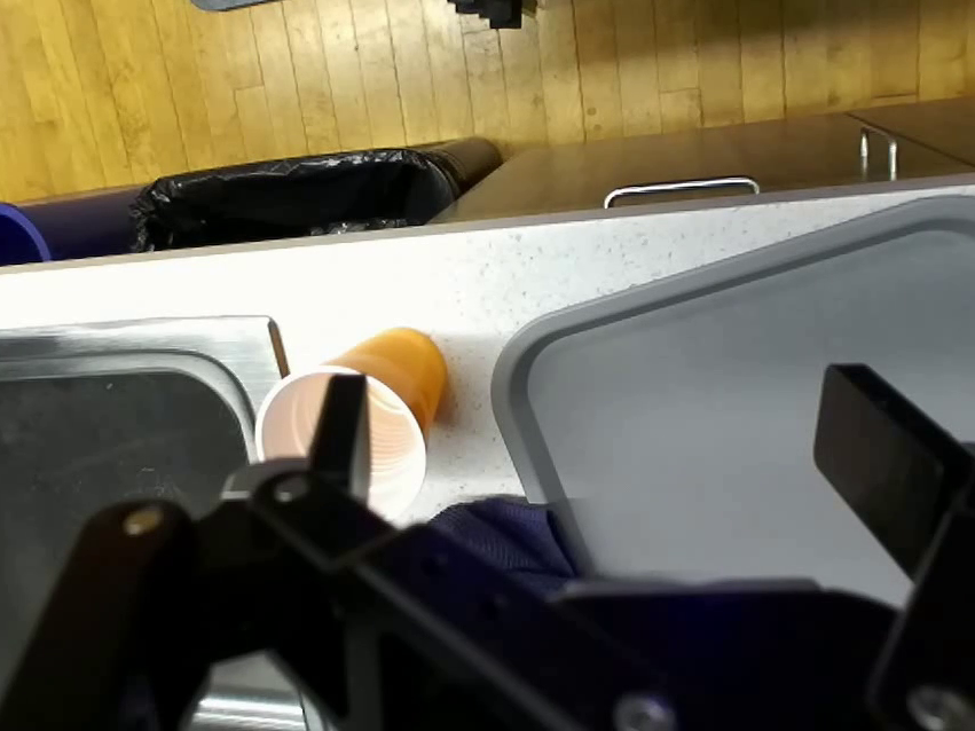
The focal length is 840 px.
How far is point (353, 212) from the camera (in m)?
0.904
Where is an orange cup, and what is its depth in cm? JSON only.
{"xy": [396, 356], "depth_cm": 47.6}
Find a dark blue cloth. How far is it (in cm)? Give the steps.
Location: (503, 526)
Opposite edges: (465, 503), (577, 572)
Apparent span = √((577 − 465)² + (572 − 503)²) = 132 px
Physical span ≈ 8.1 cm
Depth = focal length × physical span ÷ apparent span = 840 × 8.1 ÷ 132 = 51.5 cm
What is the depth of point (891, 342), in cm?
45.8
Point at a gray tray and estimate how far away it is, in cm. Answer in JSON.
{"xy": [655, 385], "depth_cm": 49.9}
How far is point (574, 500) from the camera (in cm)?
53.5
